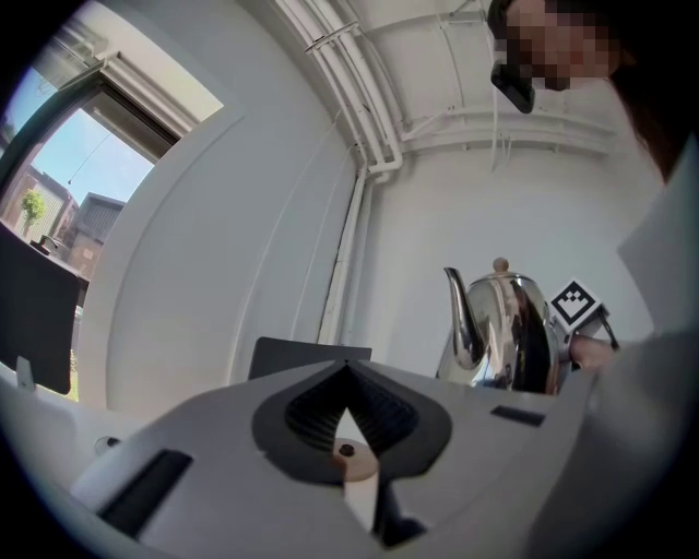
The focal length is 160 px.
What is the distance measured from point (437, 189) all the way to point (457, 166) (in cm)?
49.4

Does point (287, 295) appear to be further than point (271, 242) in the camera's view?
Yes

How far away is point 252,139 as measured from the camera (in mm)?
555

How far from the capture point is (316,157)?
0.96 metres

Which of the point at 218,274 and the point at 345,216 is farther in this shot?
the point at 345,216

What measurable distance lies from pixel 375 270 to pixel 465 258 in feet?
2.67

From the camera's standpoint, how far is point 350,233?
1.24 meters

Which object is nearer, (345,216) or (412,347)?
(412,347)

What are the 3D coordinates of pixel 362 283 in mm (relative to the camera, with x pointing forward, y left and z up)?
(1571, -129, -38)

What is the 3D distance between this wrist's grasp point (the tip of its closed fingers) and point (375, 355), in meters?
1.31

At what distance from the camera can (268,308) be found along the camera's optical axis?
27.77 inches

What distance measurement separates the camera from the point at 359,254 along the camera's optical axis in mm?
1396

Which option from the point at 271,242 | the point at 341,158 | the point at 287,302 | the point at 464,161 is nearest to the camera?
the point at 271,242

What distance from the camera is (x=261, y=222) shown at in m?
0.66

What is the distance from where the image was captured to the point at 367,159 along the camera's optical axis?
57.91 inches

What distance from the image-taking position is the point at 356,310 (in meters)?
1.49

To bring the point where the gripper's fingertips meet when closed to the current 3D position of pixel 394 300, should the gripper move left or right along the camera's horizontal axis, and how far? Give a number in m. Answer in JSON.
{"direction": "right", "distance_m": 0.387}

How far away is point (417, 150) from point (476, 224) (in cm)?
141.6

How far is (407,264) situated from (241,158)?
1.39 m

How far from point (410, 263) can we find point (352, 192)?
0.84 m

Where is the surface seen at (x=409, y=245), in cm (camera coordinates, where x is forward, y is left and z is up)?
(149.3, -57.3, 32.6)

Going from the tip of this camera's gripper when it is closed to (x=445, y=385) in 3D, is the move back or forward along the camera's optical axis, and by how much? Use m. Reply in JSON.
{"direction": "back", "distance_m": 0.042}

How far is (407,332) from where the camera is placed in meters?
1.23

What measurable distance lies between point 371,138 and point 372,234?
948mm

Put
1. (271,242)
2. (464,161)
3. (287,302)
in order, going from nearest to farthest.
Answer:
(271,242) < (287,302) < (464,161)

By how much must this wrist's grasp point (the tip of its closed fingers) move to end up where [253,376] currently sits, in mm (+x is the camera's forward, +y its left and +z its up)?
(267, 267, -212)

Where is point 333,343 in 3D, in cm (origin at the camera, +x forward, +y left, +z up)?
(96.0, 9.1, -39.0)
